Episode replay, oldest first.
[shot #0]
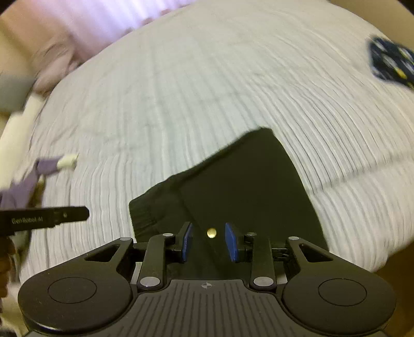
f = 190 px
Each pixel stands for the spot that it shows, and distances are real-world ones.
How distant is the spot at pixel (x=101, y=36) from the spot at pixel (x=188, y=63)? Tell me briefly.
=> Close to 138.1 centimeters.
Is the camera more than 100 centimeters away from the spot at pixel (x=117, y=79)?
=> no
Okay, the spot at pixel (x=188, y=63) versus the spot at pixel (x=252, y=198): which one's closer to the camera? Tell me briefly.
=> The spot at pixel (x=252, y=198), by the look of it.
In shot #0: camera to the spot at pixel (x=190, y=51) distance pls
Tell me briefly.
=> 58.3 centimeters or so.
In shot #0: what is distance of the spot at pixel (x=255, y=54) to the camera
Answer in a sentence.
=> It's 48.7 centimeters away.
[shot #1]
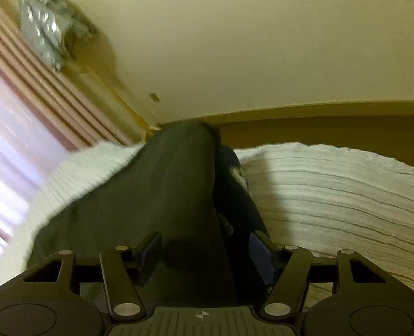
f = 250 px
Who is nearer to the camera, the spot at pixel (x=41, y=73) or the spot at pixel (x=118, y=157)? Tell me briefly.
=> Closer: the spot at pixel (x=118, y=157)
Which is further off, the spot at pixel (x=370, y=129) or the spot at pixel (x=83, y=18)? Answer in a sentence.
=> The farther one is the spot at pixel (x=83, y=18).
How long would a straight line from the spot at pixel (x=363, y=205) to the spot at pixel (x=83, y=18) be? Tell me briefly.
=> Roughly 194.5 centimeters.
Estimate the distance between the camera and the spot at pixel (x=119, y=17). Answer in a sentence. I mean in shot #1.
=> The spot at pixel (x=119, y=17) sits about 134.3 centimeters away.
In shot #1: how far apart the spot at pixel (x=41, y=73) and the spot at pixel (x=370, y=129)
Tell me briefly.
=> Looks like 203.8 centimeters.
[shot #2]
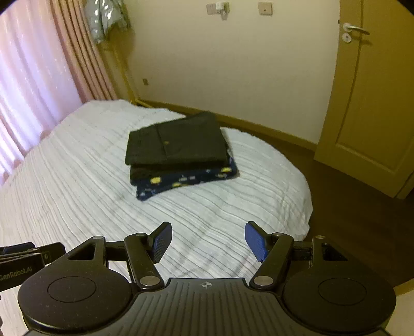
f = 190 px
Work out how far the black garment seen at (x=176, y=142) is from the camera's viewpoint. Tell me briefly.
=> Looks like 56.0 centimeters.
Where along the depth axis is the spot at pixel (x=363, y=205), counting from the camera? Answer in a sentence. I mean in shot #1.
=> It's about 23.0 centimeters away.
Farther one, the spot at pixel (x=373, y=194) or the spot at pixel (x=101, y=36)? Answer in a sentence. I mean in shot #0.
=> It's the spot at pixel (x=101, y=36).
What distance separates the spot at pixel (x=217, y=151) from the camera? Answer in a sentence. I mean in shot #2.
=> The camera is 53.9 centimeters from the spot at pixel (x=217, y=151).
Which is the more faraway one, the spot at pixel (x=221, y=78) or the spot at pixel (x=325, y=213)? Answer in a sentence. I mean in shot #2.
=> I'd go with the spot at pixel (x=221, y=78).
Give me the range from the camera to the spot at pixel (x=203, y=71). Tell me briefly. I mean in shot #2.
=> Depth: 150.1 centimeters.
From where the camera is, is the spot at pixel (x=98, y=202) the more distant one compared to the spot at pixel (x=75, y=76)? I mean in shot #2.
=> no
